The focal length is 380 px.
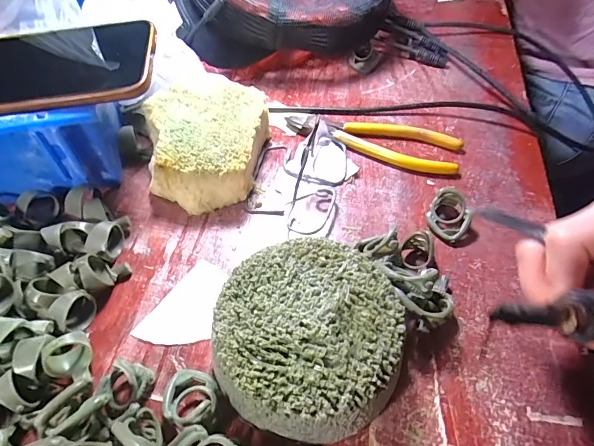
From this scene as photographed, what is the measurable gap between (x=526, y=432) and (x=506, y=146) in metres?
0.238

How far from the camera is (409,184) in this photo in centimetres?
31.5

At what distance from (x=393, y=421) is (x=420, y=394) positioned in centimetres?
2.2

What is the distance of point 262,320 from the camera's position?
19.5cm

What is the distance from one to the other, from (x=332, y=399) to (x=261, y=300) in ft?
0.200

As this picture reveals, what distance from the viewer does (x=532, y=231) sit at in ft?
0.667

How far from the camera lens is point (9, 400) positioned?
193 millimetres

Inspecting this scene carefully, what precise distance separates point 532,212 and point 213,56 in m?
0.329

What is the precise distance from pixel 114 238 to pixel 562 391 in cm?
30.5

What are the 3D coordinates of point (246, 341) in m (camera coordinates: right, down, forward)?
(-0.026, 0.060, 0.189)

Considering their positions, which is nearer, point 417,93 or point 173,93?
point 173,93

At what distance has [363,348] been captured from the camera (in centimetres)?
18.8

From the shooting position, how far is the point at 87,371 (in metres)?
0.218

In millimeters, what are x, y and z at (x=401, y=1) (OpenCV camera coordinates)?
(143, -302, 521)

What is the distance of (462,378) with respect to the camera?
22.1cm

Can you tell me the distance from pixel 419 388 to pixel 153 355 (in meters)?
0.159

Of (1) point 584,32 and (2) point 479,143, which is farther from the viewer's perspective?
(1) point 584,32

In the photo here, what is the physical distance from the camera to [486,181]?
31.6cm

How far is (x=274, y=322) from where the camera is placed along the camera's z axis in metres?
0.195

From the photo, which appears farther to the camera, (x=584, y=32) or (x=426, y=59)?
(x=584, y=32)

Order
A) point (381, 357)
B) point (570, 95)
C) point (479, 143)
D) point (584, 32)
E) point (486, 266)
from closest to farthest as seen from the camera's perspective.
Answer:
point (381, 357) → point (486, 266) → point (479, 143) → point (584, 32) → point (570, 95)

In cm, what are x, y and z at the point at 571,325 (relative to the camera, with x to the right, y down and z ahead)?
(11.0, 4.1, 15.3)

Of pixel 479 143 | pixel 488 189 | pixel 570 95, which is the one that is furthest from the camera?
pixel 570 95
